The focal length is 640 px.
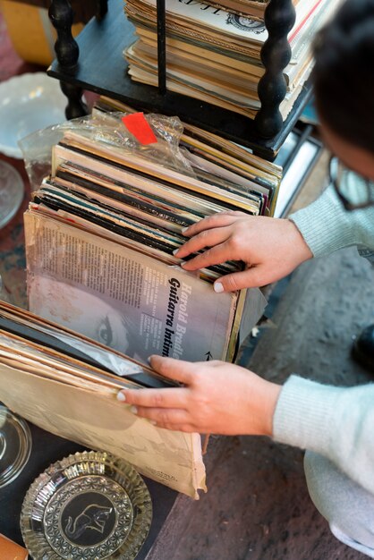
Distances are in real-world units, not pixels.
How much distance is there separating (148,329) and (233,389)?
0.28m

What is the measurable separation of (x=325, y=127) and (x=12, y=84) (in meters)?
1.37

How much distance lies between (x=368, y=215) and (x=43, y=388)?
23.0 inches

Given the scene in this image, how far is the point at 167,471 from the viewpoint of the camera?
3.05 feet

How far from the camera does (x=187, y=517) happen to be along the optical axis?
1.22 m

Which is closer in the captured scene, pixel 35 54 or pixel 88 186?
pixel 88 186

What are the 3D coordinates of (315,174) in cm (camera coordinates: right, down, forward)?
(35, -29, 177)

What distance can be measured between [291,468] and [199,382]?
22.2 inches

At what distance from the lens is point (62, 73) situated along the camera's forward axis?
114cm

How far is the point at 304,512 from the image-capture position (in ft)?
4.06

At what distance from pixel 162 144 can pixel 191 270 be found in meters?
0.24

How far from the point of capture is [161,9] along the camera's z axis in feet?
3.14

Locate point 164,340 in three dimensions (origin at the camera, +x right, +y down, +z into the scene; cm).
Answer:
(-4, 10, 108)

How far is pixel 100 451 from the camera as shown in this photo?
1.00 metres

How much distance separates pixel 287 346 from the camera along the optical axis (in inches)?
57.7

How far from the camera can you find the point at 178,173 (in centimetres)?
104

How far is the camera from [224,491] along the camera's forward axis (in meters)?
1.25

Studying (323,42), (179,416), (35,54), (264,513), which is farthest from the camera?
(35,54)

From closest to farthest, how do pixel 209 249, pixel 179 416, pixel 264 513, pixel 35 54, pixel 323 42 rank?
1. pixel 323 42
2. pixel 179 416
3. pixel 209 249
4. pixel 264 513
5. pixel 35 54

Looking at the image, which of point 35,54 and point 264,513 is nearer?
point 264,513

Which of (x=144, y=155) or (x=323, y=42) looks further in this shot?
(x=144, y=155)

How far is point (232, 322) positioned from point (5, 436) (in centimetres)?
43

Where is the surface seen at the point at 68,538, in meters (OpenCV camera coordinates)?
(-0.17, 0.38, 0.94)
